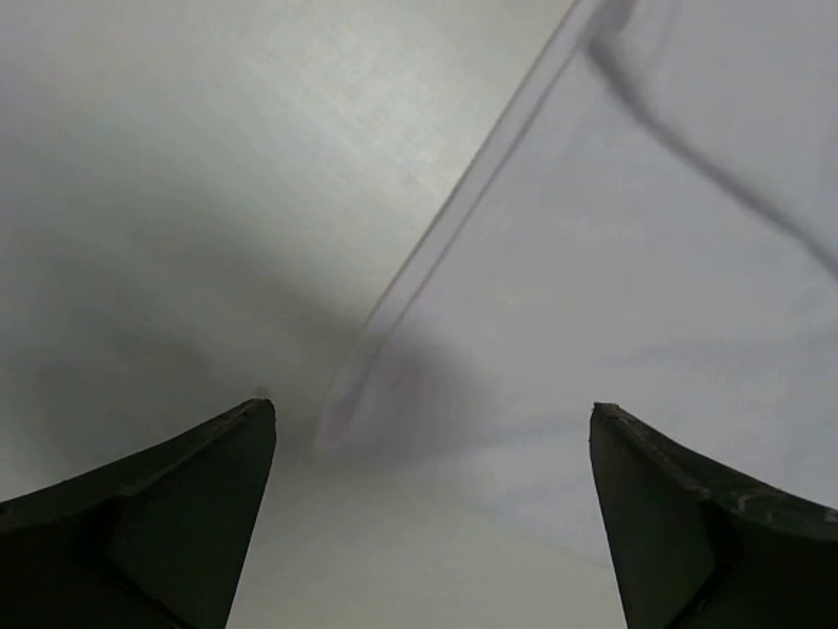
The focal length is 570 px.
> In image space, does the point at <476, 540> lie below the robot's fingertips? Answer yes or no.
Yes
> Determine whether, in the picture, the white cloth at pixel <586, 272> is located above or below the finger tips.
Above
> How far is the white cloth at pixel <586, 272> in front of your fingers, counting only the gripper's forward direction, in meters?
0.084m
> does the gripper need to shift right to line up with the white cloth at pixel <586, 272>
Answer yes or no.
Yes
